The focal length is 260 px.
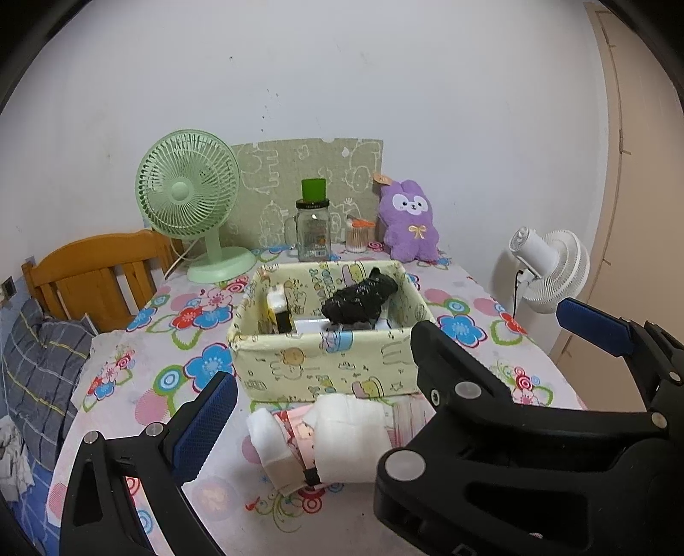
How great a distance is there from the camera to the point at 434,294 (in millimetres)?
474

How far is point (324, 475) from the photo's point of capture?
174 mm

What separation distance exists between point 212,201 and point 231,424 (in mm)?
368

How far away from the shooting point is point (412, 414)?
0.844 ft

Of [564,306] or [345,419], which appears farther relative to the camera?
[345,419]

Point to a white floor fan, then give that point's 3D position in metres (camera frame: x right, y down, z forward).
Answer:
(552, 265), at (0.621, -0.099, 0.605)

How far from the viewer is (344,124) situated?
1.797 ft

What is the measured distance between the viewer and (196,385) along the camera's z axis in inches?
11.07

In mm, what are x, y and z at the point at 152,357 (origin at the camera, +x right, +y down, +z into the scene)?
(-291, 89, 313)

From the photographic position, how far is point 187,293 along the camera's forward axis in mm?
475

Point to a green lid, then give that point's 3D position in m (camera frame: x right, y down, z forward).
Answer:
(313, 190), at (-0.063, -0.223, 0.505)

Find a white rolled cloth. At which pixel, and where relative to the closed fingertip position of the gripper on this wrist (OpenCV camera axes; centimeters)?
(346, 432), offset (0.2, 8.0, 7.6)

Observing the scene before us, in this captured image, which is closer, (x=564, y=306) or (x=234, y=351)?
(x=564, y=306)

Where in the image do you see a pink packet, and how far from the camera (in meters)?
(295, 428), 0.235 meters

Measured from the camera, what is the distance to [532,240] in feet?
1.95

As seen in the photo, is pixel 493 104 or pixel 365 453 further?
pixel 493 104

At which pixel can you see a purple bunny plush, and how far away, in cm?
[411,227], 57.3 cm

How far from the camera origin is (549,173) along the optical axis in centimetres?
65.7

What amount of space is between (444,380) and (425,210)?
1.960 ft

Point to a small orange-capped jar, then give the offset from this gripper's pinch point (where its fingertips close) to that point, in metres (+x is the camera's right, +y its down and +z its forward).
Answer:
(357,235), offset (0.031, -0.185, 0.488)

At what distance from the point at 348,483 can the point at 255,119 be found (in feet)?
2.34

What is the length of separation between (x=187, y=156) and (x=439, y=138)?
61.3cm

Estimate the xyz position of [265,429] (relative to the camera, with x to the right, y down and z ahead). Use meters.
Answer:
(-0.076, 0.125, 0.223)
